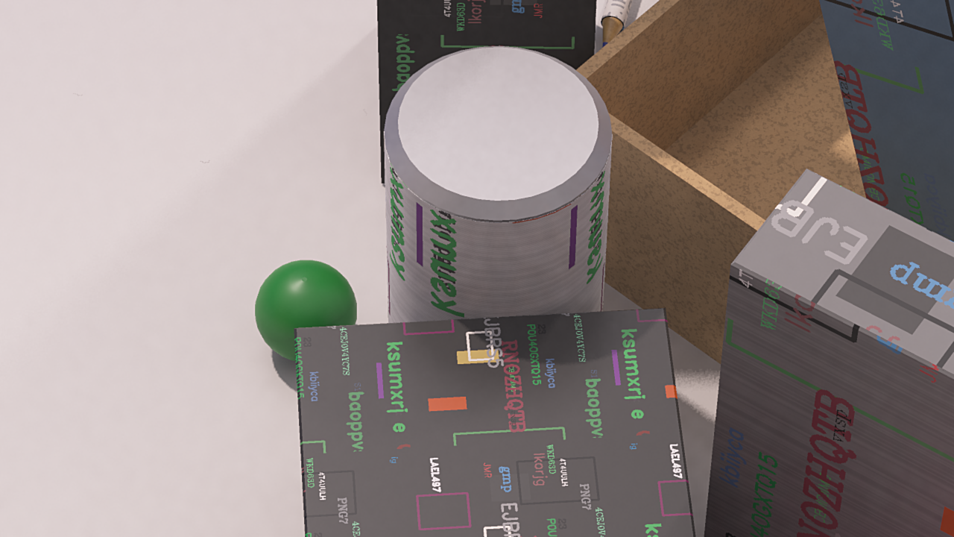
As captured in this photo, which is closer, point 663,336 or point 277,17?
point 663,336

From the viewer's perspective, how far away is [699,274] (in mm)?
1125

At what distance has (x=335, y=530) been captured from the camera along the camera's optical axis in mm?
1021

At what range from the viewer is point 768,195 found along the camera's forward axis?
1.19 m

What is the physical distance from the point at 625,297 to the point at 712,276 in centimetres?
5.2

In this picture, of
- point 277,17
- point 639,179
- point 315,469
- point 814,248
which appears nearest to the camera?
point 814,248

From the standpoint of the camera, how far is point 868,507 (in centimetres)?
100.7

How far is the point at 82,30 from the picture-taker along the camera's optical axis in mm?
1234

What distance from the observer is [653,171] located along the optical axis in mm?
1108

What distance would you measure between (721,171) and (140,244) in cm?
19.1

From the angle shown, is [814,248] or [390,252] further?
[390,252]

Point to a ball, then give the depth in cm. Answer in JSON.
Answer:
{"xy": [302, 303], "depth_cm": 112.5}

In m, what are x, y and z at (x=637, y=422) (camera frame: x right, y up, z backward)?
(0.046, -0.044, -1.044)

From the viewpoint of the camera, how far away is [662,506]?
1027 millimetres

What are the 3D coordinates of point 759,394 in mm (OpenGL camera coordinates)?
(78, -34, -999)

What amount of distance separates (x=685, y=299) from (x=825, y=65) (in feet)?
0.41

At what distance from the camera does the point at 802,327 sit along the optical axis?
966 mm

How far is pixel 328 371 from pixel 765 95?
9.02 inches
